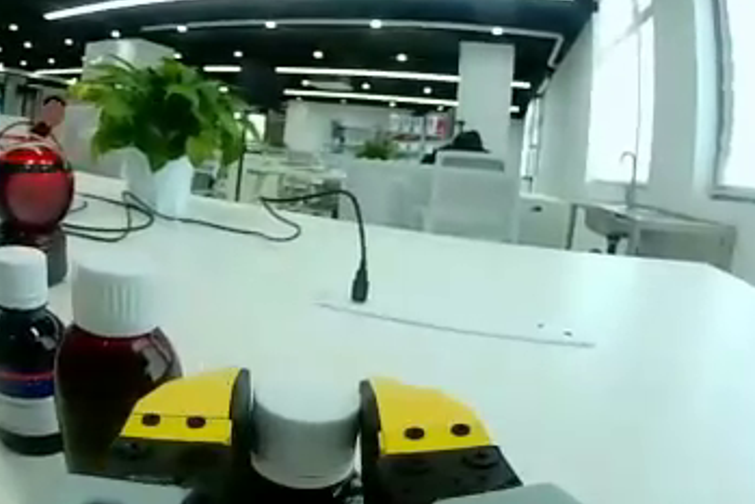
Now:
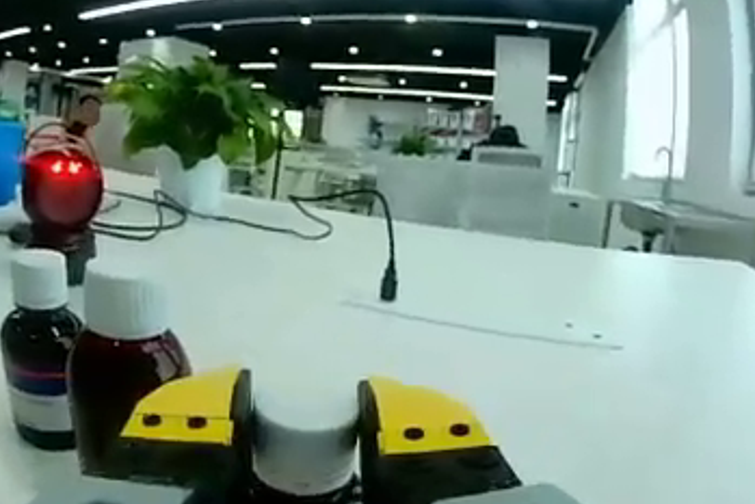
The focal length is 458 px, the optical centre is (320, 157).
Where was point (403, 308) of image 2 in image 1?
[375, 309]
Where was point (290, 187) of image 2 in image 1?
[254, 190]
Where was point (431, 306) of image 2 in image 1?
[403, 306]
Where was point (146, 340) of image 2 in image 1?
[136, 338]
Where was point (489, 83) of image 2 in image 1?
[453, 88]
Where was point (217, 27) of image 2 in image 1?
[182, 29]
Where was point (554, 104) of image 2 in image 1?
[518, 110]
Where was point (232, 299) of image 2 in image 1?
[204, 301]
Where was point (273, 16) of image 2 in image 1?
[239, 19]
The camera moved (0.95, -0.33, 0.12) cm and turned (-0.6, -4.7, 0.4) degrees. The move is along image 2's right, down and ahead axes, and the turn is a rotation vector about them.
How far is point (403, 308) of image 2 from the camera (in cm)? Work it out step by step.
Same point in image 1: (375, 309)
Lens distortion: too large to triangulate
Depth: about 46.2 cm
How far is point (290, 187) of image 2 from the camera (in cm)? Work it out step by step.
Same point in image 1: (254, 190)
Lens distortion: small
Corrected for the turn = (254, 190) rotated by (0.6, 4.7, -0.4) degrees = (292, 185)
Shift in x = 292 - 290 = 2 px, too small to triangulate
Depth: about 396.8 cm
